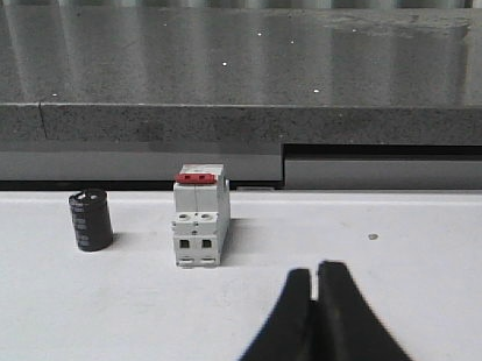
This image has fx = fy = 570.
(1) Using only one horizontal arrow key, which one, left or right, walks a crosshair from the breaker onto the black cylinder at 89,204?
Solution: left
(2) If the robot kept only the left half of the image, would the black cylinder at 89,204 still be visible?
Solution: yes
